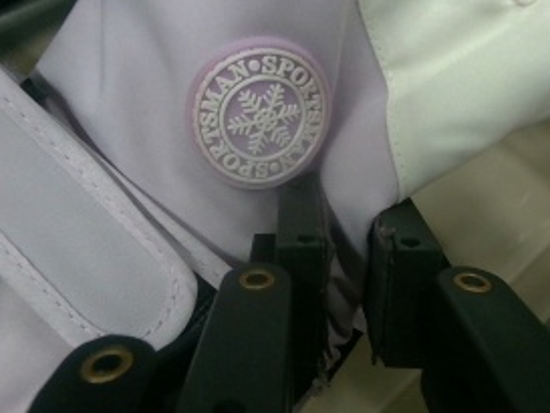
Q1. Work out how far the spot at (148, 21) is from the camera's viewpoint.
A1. about 8 centimetres

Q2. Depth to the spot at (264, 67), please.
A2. about 8 centimetres

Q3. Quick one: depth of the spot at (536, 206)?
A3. about 20 centimetres

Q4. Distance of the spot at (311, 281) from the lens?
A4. about 7 centimetres

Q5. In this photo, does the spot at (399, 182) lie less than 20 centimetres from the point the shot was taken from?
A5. yes

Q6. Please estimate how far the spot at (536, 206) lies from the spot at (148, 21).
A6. about 19 centimetres

